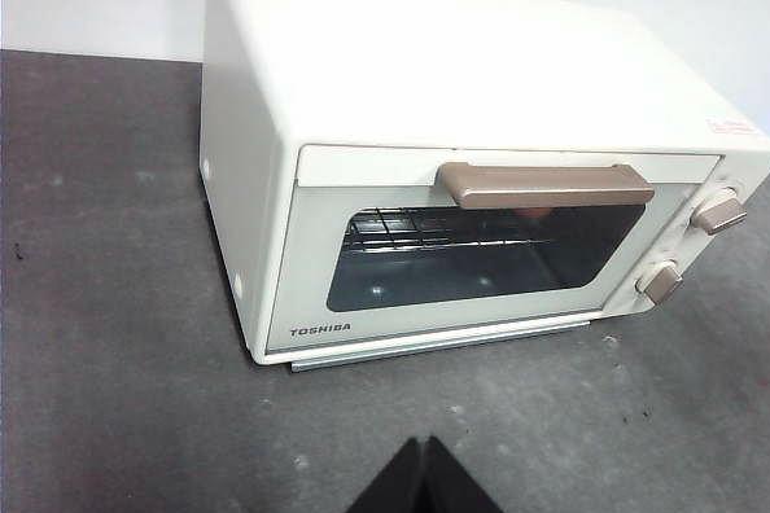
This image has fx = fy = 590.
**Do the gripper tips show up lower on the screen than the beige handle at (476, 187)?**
Yes.

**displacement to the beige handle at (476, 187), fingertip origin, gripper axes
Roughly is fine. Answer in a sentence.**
That's 3 centimeters to the right, 3 centimeters up and 19 centimeters forward.

